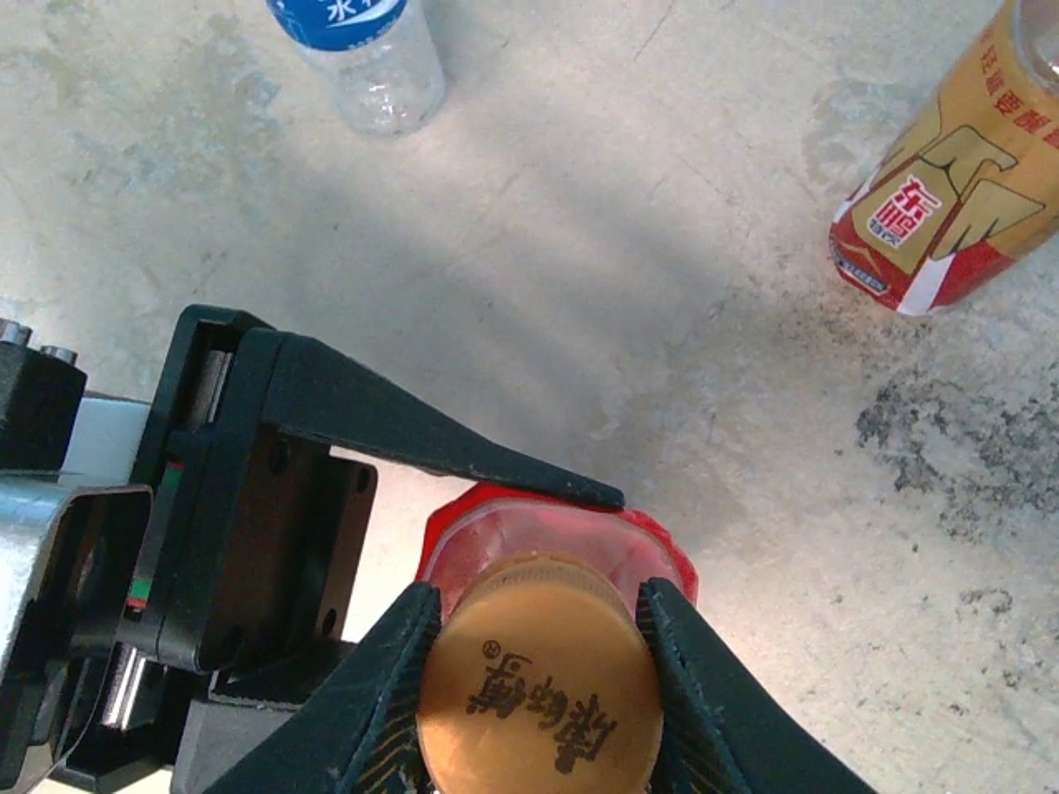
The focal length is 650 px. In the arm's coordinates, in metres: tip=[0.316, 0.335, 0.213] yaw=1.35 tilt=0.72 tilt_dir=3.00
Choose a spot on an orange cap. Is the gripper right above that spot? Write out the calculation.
Orange cap: at (533, 720)
Spot straight below the gripper: (539, 614)
Offset right in the picture ≈ 0.000 m
Offset up in the picture ≈ -0.011 m
Picture right, in the arm's axes = (cos(yaw), sin(yaw)) = (cos(1.35), sin(1.35)) = (0.219, 0.976)
Picture up, in the arm's axes = (-sin(yaw), cos(yaw)) = (-0.976, 0.219)
Move = offset right · picture right + offset up · picture up = 0.000 · (0.219, 0.976) + (-0.011) · (-0.976, 0.219) = (0.011, -0.002) m
Goal = tip + move = (0.316, 0.335) + (0.011, -0.002) = (0.327, 0.333) m
Length of the move = √(0.011² + (-0.002)²) = 0.011 m
Lined up (within 0.02 m)? 0.011 < 0.02, so yes
